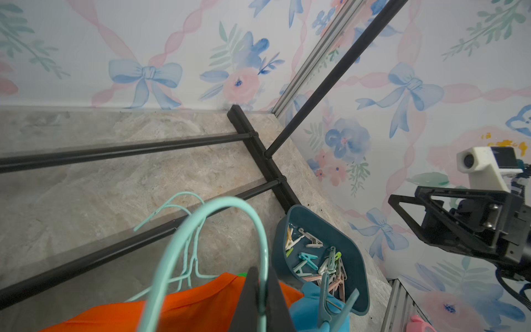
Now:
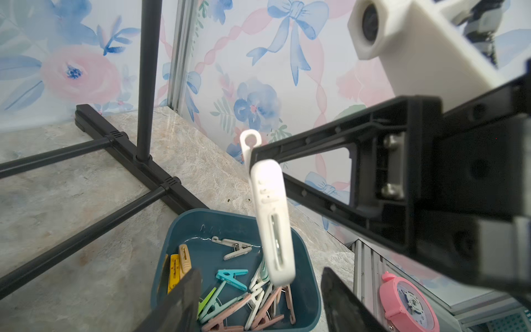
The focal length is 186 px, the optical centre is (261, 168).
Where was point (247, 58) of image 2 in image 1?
[355, 102]
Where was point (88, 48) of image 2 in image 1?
[252, 69]
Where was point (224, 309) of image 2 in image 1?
[305, 276]
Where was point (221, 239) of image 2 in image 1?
[304, 231]
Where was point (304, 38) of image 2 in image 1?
[412, 107]
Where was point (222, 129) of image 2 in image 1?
[308, 145]
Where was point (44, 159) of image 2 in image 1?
[222, 139]
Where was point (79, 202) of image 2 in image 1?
[232, 172]
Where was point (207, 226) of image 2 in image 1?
[300, 218]
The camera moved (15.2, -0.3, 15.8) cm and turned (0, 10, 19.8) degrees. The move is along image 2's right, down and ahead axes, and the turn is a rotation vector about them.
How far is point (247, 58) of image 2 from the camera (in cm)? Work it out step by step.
Same point in image 1: (355, 102)
Lens distortion: small, but non-square pixels can throw off triangulation
Depth by eye ≈ 49.9 cm
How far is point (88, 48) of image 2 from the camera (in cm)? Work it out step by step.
Same point in image 1: (252, 69)
Lens distortion: small, but non-square pixels can throw off triangulation
Depth by eye ≈ 39.5 cm
